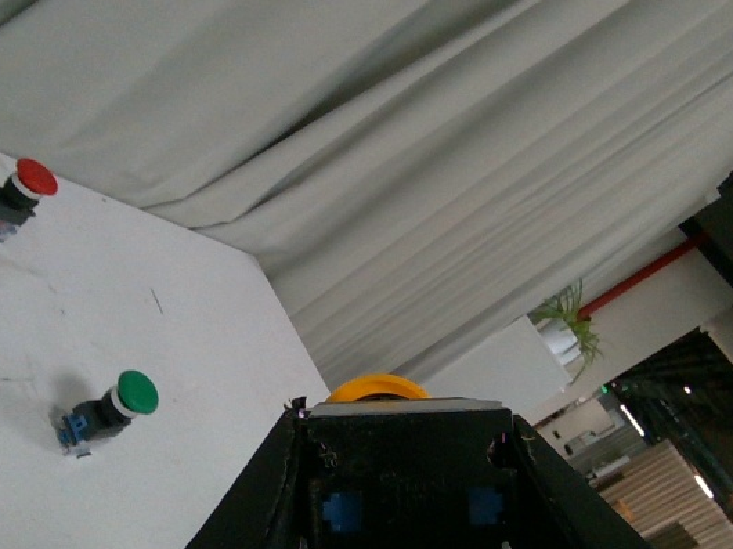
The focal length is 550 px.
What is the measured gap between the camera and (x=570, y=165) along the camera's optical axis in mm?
1198

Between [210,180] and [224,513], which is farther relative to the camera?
[210,180]

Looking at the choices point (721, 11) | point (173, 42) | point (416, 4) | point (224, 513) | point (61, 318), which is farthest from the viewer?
point (721, 11)

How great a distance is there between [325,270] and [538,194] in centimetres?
51.5

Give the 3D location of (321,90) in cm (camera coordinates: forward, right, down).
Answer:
(70.7, -5.8, -23.4)

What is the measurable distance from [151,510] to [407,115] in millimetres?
615

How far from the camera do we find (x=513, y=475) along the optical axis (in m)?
0.084

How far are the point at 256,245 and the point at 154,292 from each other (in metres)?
0.334

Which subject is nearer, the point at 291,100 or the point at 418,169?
the point at 291,100

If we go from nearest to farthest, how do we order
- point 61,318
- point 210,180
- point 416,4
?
point 61,318, point 416,4, point 210,180

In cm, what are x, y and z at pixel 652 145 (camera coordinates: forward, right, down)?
(133.3, 67.6, -30.5)

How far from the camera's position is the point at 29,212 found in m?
0.474

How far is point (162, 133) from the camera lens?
2.098 feet

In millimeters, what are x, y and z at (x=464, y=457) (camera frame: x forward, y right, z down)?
(86, 15, 29)

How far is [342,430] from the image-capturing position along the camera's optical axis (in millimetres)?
86

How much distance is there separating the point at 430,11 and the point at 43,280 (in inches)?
21.20

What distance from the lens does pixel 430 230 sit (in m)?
1.152

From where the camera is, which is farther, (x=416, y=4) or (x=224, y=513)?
(x=416, y=4)

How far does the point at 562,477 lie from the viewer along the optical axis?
0.079 metres

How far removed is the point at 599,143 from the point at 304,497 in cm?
124.2

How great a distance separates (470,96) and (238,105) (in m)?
0.350

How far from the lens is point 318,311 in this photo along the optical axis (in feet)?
4.037

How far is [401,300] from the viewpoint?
1380 millimetres
